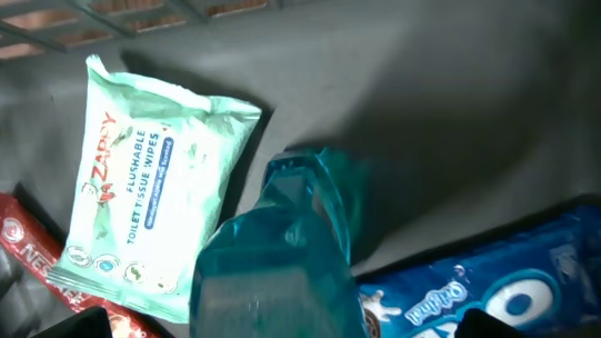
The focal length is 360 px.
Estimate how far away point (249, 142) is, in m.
0.19
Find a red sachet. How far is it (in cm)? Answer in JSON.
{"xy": [7, 221], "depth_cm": 20.8}
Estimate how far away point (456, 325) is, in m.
0.18
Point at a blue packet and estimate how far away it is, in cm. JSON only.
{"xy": [540, 277], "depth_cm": 17.0}
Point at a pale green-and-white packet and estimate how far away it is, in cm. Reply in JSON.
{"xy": [168, 133], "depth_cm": 16.8}
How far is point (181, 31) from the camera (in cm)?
16.9
